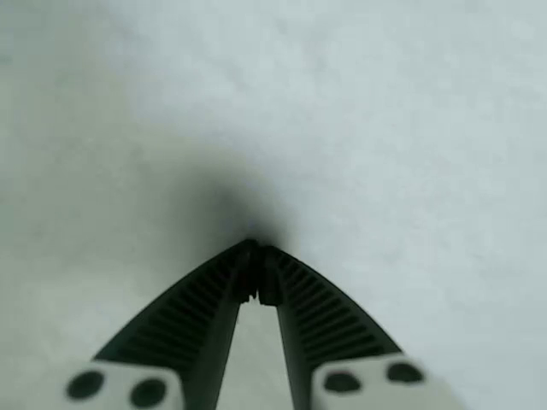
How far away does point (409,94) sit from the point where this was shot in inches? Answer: 4.6 inches
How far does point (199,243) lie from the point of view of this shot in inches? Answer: 5.8 inches
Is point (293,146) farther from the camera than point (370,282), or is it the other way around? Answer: point (370,282)
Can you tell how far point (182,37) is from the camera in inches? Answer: 4.3 inches
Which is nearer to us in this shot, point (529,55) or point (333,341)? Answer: point (333,341)
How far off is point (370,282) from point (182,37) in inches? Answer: 4.4 inches
